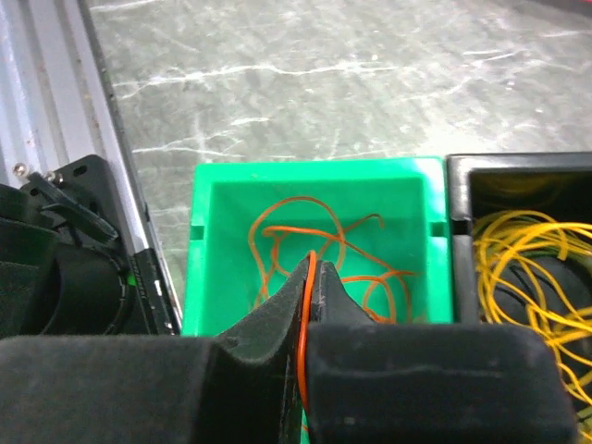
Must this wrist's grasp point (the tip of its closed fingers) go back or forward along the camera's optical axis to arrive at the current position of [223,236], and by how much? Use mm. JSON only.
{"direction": "forward", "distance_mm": 59}

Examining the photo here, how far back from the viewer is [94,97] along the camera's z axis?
1.074 ft

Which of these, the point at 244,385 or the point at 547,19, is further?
the point at 547,19

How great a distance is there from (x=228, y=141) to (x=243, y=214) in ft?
0.296

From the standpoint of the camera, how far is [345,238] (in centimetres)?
25.5

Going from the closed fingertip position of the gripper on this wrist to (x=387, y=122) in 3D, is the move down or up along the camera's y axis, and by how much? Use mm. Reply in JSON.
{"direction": "up", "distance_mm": 87}

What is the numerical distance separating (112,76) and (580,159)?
1.084 feet

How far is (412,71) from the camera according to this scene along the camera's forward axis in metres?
0.279

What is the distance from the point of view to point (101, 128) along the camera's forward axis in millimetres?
320

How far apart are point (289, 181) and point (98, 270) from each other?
0.137 metres

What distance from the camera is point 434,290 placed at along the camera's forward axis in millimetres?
167

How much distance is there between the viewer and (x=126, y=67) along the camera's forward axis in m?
0.332

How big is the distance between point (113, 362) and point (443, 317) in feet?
0.505

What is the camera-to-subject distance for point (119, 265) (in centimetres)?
27.5

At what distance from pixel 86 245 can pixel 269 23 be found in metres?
0.211

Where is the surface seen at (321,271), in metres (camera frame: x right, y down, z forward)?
(0.008, 0.016, 0.130)

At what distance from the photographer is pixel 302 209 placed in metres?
0.226

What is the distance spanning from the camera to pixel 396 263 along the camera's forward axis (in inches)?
9.61

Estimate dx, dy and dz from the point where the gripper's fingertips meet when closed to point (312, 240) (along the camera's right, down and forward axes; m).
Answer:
(0.003, -0.006, 0.108)

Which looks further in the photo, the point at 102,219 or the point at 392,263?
the point at 102,219

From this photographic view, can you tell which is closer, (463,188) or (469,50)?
(463,188)

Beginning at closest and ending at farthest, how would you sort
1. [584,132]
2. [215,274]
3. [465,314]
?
[465,314] < [215,274] < [584,132]

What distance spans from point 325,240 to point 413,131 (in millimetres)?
96

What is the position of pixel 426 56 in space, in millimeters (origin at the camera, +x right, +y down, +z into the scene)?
(94, -119, 279)

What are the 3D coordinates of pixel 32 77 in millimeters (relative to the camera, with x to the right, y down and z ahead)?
(-213, -118, 344)

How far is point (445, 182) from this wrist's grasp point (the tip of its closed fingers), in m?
0.076

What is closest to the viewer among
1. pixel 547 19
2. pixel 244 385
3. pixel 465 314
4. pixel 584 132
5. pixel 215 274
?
pixel 244 385
